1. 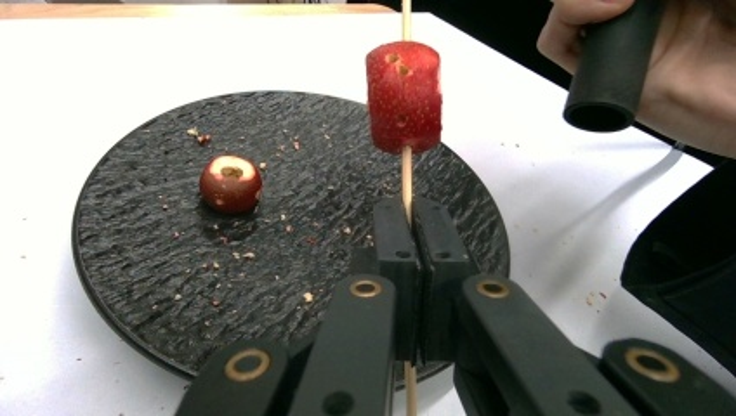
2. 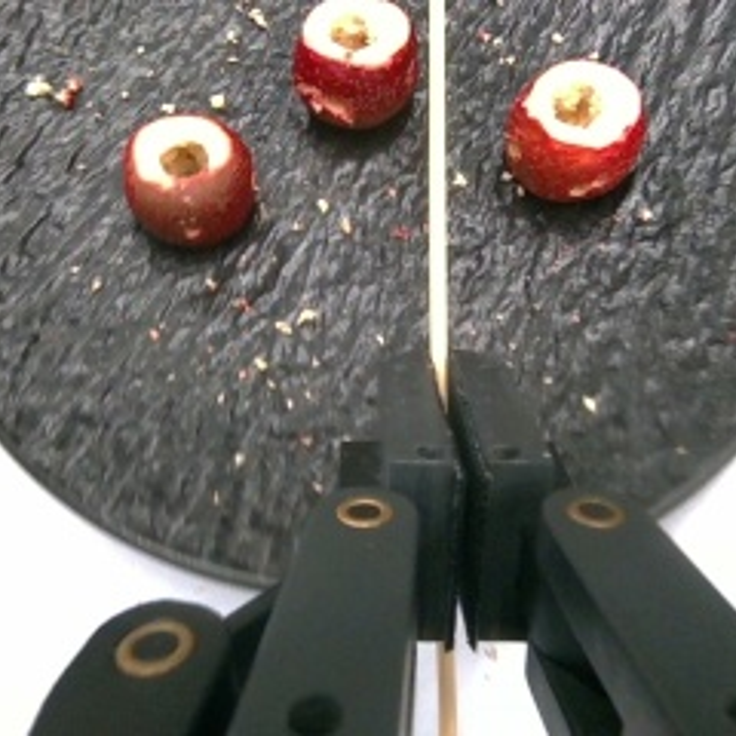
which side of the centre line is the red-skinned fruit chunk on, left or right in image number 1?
left
